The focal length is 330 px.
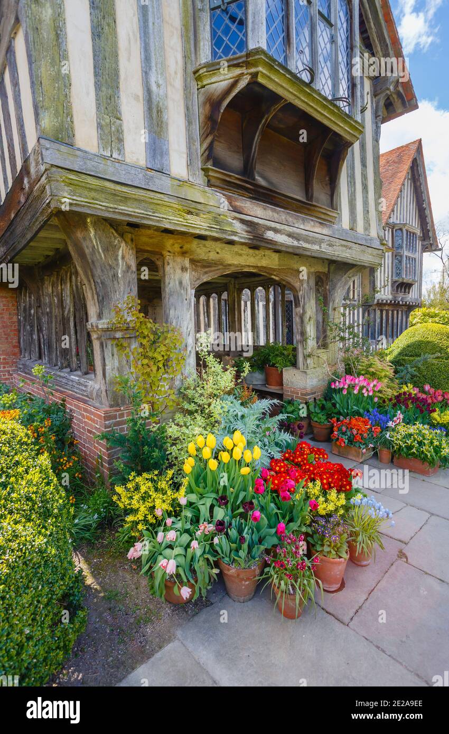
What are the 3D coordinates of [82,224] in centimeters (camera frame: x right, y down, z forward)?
(-129, -130, 297)

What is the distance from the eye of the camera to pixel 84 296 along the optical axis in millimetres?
4773

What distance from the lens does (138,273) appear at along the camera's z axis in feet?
24.1

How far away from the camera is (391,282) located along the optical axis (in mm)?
13477

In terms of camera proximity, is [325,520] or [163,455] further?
[163,455]

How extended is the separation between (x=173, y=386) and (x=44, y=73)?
2980 mm

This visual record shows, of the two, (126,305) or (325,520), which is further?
(126,305)

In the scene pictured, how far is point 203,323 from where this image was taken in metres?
9.80

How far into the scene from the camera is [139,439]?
3258mm

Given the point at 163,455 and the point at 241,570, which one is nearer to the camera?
the point at 241,570

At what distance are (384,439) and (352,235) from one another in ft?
11.2

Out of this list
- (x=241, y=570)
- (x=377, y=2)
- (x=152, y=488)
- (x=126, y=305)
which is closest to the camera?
(x=241, y=570)

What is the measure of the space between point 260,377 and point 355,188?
12.5ft

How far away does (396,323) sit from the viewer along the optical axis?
46.9 ft

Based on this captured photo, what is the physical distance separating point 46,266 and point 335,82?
5262 millimetres

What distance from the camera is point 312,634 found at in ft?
7.13

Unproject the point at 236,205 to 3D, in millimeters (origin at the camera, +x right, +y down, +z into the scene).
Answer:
(146, -1901, 3840)

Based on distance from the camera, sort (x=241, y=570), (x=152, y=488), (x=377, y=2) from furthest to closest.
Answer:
1. (x=377, y=2)
2. (x=152, y=488)
3. (x=241, y=570)

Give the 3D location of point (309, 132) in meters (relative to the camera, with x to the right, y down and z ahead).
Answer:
(1.16, -3.21, 4.46)

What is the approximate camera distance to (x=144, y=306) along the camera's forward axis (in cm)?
939

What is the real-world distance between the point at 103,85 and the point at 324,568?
4.36 metres

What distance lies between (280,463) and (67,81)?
3664mm

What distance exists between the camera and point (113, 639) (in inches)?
85.1
